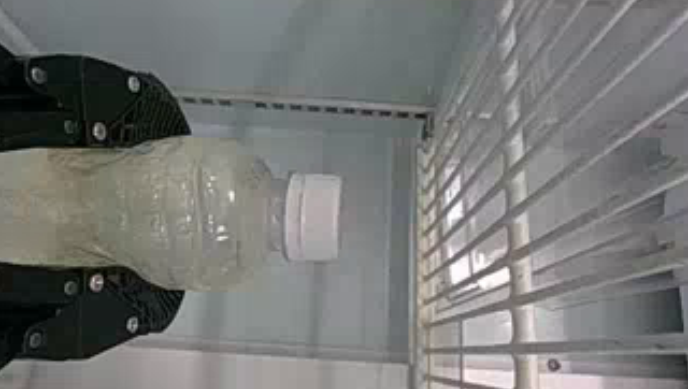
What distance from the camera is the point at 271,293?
14.19 inches

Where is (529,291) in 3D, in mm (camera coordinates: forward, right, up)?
(174, 69, -36)

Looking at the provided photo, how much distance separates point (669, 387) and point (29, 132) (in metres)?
0.405

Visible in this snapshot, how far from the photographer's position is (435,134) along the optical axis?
0.348 metres

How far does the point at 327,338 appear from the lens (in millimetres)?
352

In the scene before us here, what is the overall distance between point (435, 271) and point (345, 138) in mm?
145

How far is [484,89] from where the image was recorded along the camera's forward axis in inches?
9.54

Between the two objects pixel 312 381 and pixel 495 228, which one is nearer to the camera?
pixel 495 228

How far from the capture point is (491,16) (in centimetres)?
25.4

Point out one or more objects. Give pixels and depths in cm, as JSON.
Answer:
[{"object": "white-capped bottle", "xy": [220, 207], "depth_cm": 13.2}]

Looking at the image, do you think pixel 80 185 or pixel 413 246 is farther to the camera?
pixel 413 246

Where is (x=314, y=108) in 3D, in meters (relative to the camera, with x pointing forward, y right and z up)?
(0.370, -0.023, 0.068)

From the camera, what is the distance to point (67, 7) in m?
0.278

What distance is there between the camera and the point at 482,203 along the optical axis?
22.4 centimetres

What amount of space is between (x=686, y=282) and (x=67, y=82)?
39.3 centimetres

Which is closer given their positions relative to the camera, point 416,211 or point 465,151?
point 465,151

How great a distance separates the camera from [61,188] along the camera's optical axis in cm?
13.0

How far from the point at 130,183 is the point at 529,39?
0.533 feet
